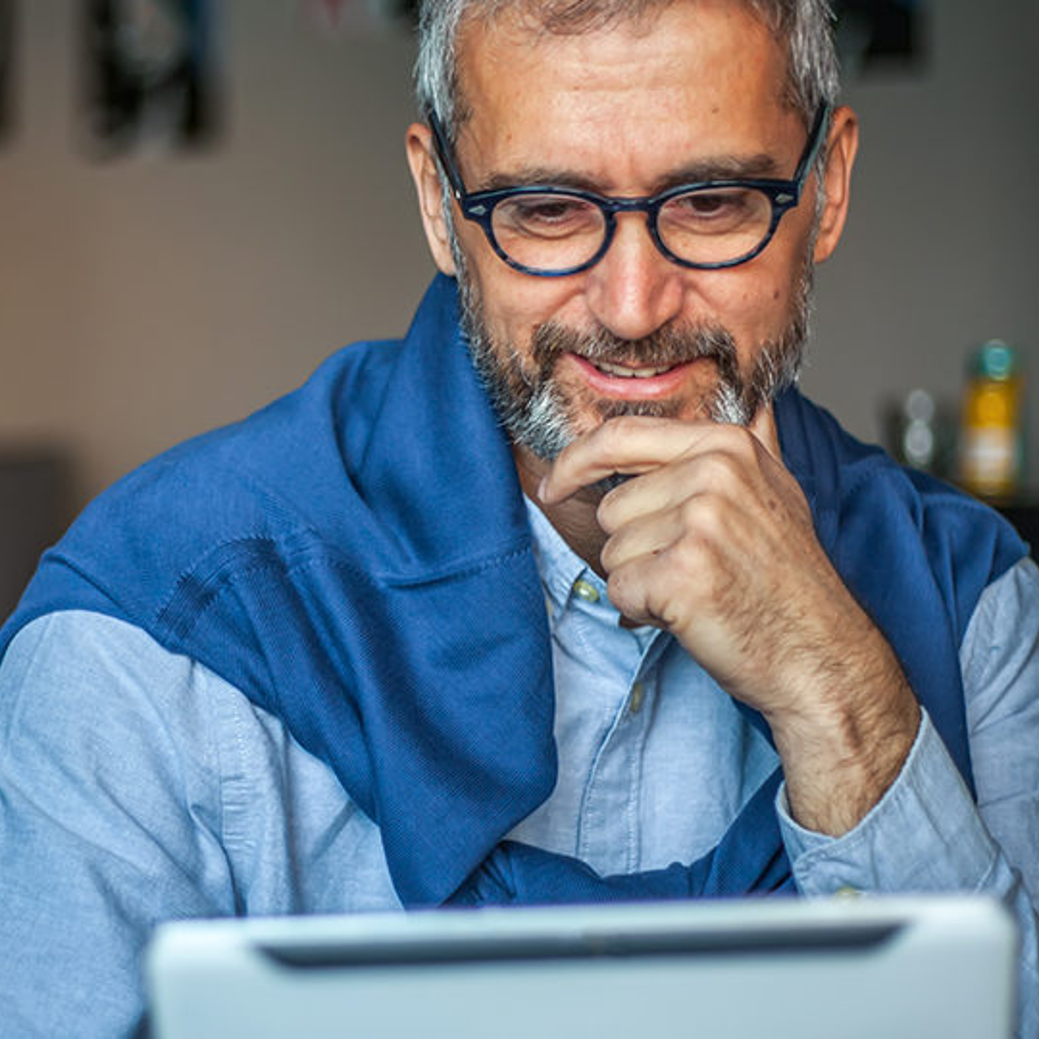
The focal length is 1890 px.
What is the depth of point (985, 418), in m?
2.725
